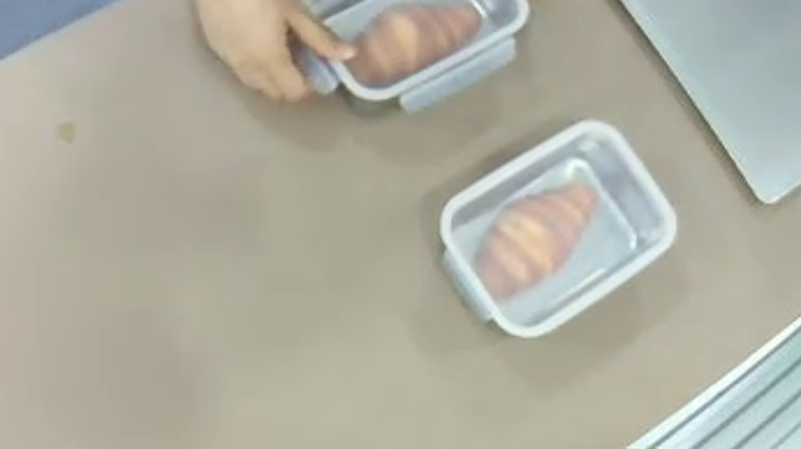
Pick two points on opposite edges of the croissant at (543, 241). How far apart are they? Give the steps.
Actual size ≈ 6.7 cm
Opposite edges: (508, 206), (564, 262)
Size in the image = √((564 - 508)² + (262 - 206)²) = 79 px
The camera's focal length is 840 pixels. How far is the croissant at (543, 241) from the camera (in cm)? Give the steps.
Distance from the camera = focal length × actual size / size in the image = 840 × 6.7 / 79 = 71.2 cm
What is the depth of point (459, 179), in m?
0.749
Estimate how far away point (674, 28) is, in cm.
81.4
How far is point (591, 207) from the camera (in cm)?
74.0
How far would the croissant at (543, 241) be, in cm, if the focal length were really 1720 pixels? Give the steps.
Distance from the camera = focal length × actual size / size in the image = 1720 × 6.7 / 79 = 145.9 cm
